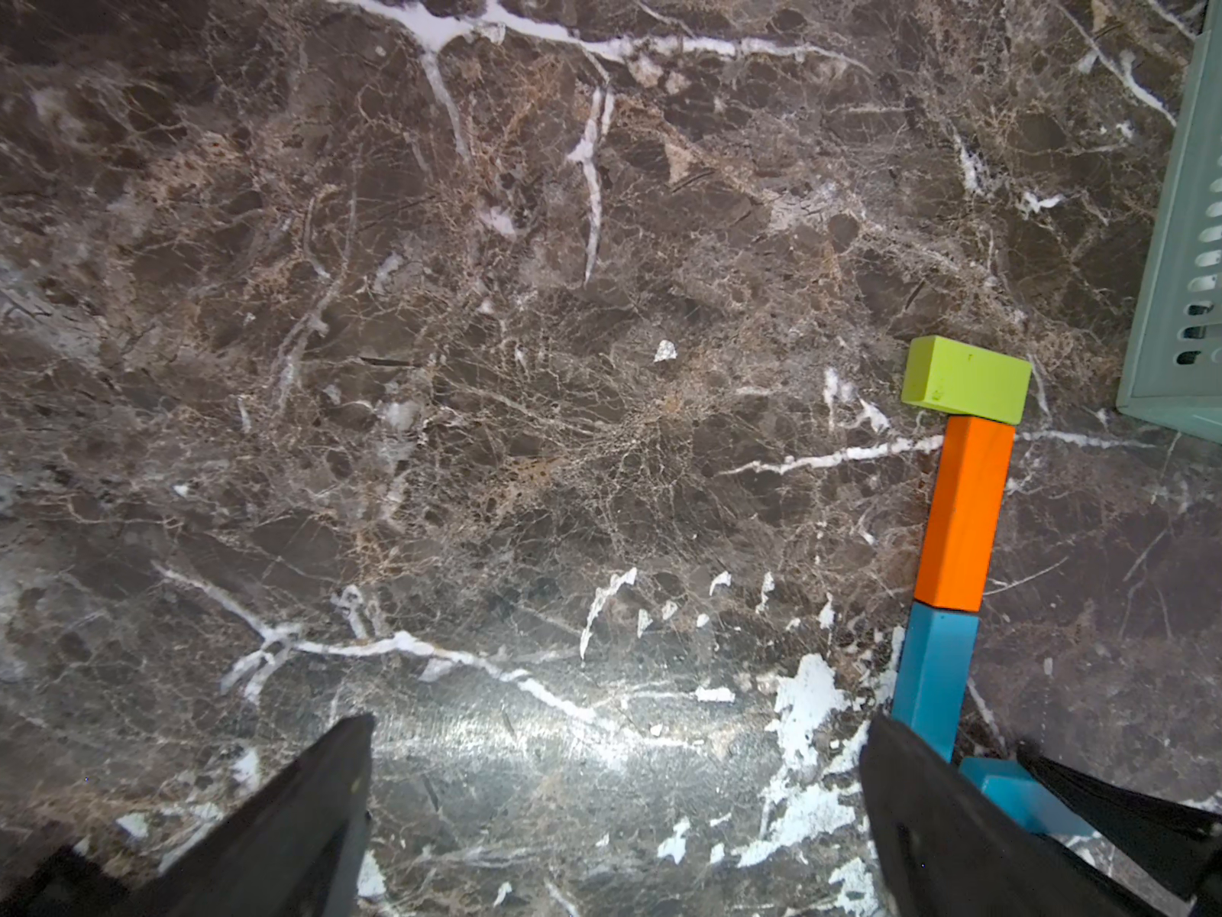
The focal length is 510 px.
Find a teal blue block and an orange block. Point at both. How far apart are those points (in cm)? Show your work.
Teal blue block: at (942, 632), depth ≈ 25.6 cm
Orange block: at (978, 441), depth ≈ 25.2 cm
Gap in the image plane ≈ 9.0 cm
Depth gap = 25.6 − 25.2 = 0.4 cm
Distance = √(gap in the image plane² + depth gap²) = √(9.0² + 0.4²) = 9.0 cm
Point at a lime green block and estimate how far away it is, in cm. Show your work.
Pixel: (958, 377)
Edges: (906, 366), (1025, 393)
Span in pixels = √((1025 − 906)² + (393 − 366)²) = 122 px
Actual span ≈ 6.3 cm
Distance from the camera = focal length × actual span ÷ span in pixels = 510 × 6.3 ÷ 122 = 26.3 cm
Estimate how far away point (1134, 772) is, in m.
0.324
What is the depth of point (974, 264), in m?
0.260
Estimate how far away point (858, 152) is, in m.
0.239
